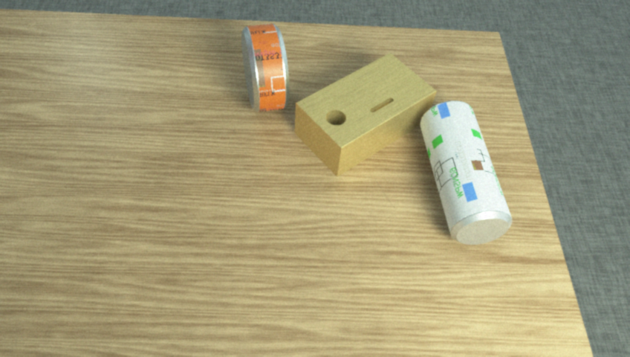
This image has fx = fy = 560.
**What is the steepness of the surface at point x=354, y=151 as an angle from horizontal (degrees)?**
90 deg

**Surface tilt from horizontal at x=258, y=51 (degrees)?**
24 deg

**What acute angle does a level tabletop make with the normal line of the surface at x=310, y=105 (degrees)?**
90 deg

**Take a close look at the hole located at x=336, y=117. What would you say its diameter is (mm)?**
19 mm

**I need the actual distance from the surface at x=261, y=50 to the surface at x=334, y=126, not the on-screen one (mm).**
99 mm

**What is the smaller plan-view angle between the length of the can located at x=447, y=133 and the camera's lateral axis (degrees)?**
84 deg

